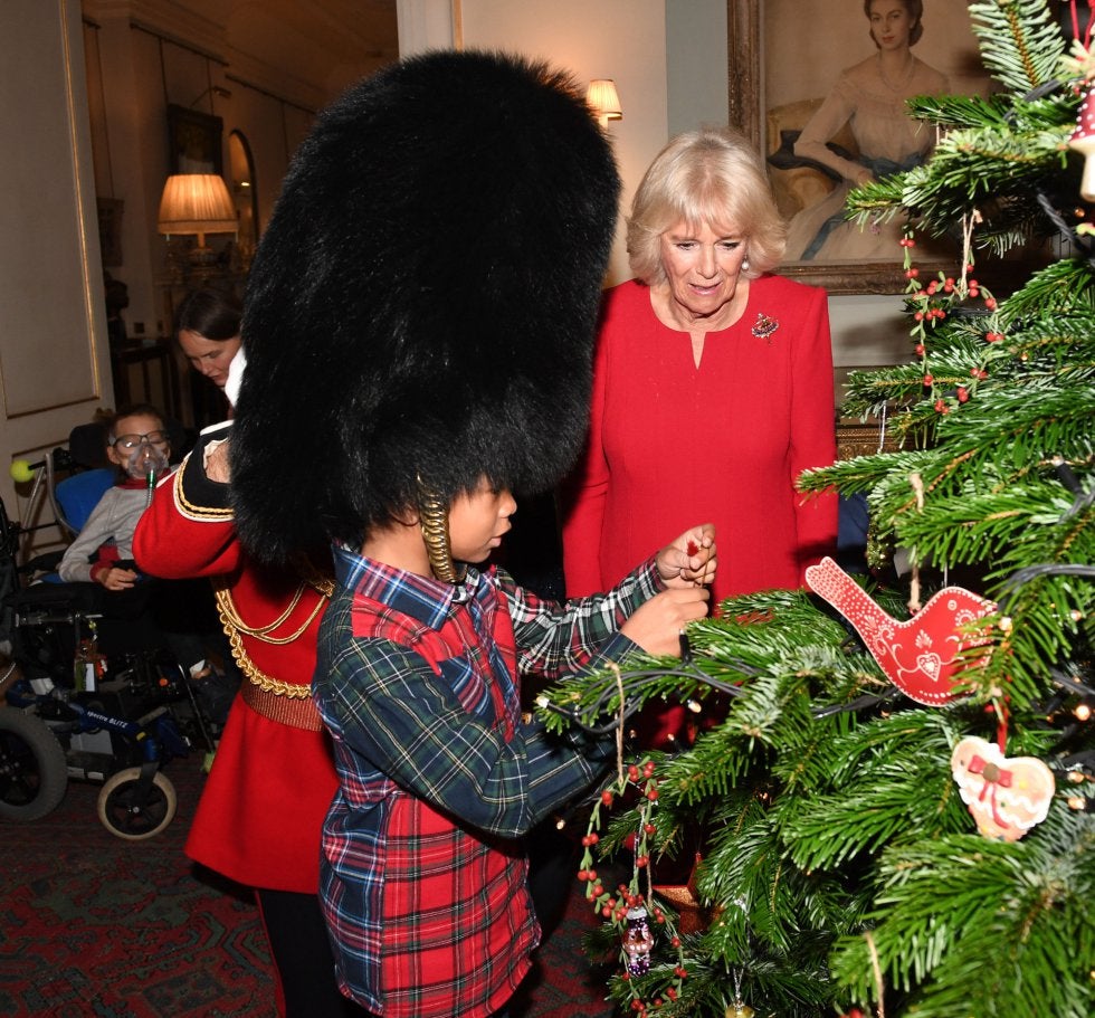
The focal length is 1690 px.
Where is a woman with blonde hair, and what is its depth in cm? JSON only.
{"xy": [704, 383], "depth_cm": 227.6}
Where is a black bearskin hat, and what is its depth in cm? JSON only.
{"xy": [425, 302], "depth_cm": 158.6}
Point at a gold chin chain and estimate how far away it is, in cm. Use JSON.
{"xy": [438, 538], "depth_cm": 162.7}
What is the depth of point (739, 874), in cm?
137.3
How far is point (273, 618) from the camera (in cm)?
197.7
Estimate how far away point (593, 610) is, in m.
1.843
